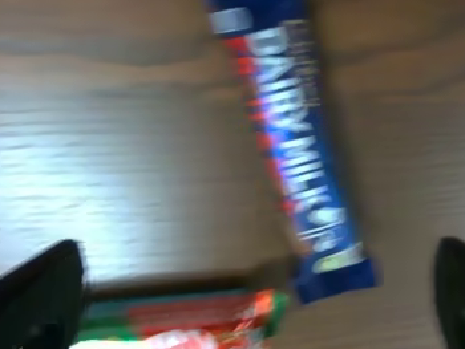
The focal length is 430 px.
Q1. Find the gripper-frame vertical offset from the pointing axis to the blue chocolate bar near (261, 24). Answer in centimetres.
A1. 3.8 centimeters up

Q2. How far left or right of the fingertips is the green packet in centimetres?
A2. 1.5 centimeters left

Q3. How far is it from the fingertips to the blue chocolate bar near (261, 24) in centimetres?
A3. 8.6 centimeters

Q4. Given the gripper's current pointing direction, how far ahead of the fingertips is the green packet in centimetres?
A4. 6.7 centimeters

